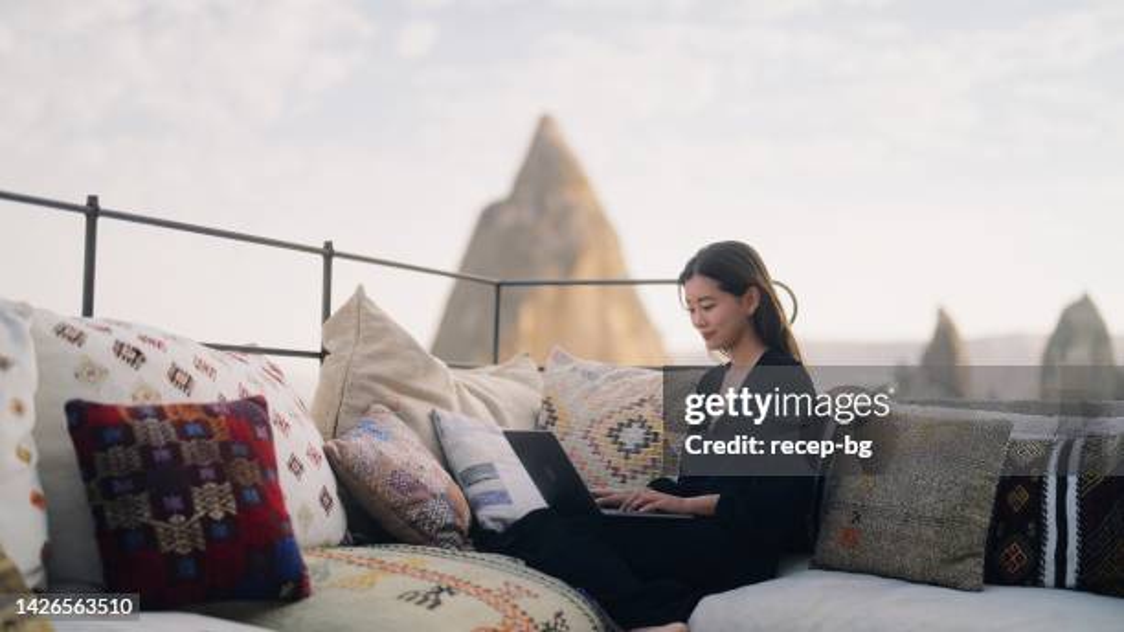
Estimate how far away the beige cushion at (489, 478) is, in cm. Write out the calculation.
Endpoints: (436, 409), (503, 531)
Physical size: about 28.7 cm
Size in pixels = sqrt((503 - 436)^2 + (531 - 409)^2) = 139 px
Focal length: about 1090 px
Depth = focal length * physical size / size in pixels = 1090 * 28.7 / 139 = 225.1 cm
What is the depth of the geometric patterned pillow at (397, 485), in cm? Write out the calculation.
Endpoints: (361, 416), (469, 548)
Physical size: about 32.0 cm
Size in pixels = sqrt((469 - 361)^2 + (548 - 416)^2) = 171 px
Depth = focal length * physical size / size in pixels = 1090 * 32.0 / 171 = 204.0 cm
